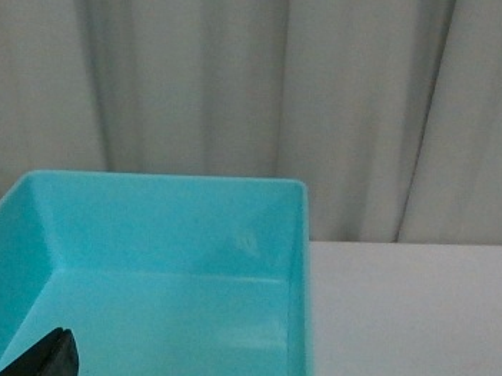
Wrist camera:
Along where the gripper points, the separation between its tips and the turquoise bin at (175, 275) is 0.35 m.
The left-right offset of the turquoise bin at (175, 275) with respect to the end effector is 0.07 m left.
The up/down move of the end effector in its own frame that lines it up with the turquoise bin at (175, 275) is 0.24 m down.
